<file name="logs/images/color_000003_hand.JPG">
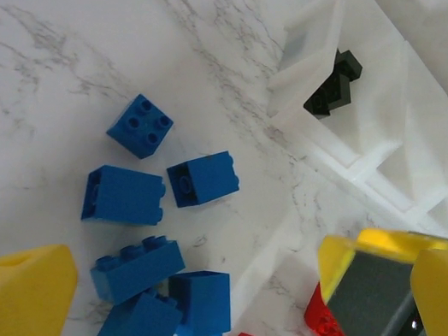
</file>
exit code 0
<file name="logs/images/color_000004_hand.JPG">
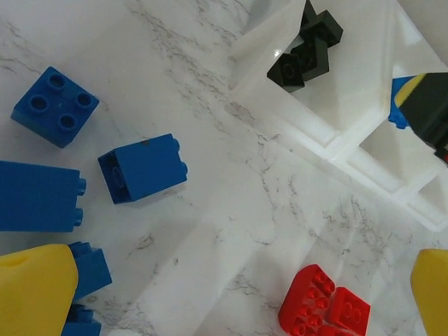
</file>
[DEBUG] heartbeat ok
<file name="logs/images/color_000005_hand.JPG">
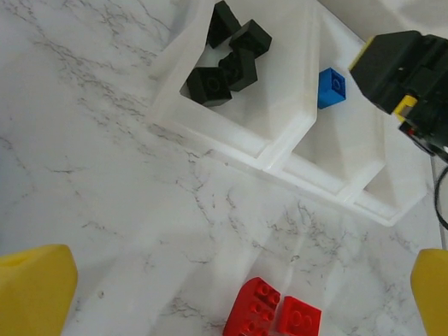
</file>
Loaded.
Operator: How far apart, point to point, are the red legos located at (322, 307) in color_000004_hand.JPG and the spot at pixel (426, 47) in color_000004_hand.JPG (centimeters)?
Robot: The straight-line distance between the red legos located at (322, 307) in color_000004_hand.JPG and the spot at pixel (426, 47) in color_000004_hand.JPG is 31.6 cm.
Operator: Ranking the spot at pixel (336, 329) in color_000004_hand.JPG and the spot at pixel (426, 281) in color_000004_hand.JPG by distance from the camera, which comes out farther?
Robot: Of the spot at pixel (336, 329) in color_000004_hand.JPG and the spot at pixel (426, 281) in color_000004_hand.JPG, the camera is farther from the spot at pixel (336, 329) in color_000004_hand.JPG.
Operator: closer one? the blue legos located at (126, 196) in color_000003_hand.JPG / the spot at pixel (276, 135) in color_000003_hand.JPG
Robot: Between the blue legos located at (126, 196) in color_000003_hand.JPG and the spot at pixel (276, 135) in color_000003_hand.JPG, the one more in the foreground is the blue legos located at (126, 196) in color_000003_hand.JPG.
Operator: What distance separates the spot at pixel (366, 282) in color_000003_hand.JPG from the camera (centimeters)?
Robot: The distance between the camera and the spot at pixel (366, 282) in color_000003_hand.JPG comes out to 16.5 cm.
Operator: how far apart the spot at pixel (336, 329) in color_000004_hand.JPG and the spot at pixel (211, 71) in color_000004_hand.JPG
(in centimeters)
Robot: The 3D distance between the spot at pixel (336, 329) in color_000004_hand.JPG and the spot at pixel (211, 71) in color_000004_hand.JPG comes to 24.8 cm.
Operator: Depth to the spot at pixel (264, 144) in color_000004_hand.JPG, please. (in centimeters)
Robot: The spot at pixel (264, 144) in color_000004_hand.JPG sits 30.1 cm from the camera.
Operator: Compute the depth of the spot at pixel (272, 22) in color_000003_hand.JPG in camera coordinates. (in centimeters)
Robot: The spot at pixel (272, 22) in color_000003_hand.JPG is at a depth of 36.3 cm.
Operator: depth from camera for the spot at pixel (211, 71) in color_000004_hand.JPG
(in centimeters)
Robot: The estimated depth of the spot at pixel (211, 71) in color_000004_hand.JPG from the camera is 27.7 cm.
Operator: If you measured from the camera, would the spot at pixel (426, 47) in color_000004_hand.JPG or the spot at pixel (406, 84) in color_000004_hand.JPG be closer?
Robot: The nearer to the camera, of the spot at pixel (426, 47) in color_000004_hand.JPG and the spot at pixel (406, 84) in color_000004_hand.JPG, is the spot at pixel (406, 84) in color_000004_hand.JPG.
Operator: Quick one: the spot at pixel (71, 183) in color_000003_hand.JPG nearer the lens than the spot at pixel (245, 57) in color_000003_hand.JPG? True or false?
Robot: true
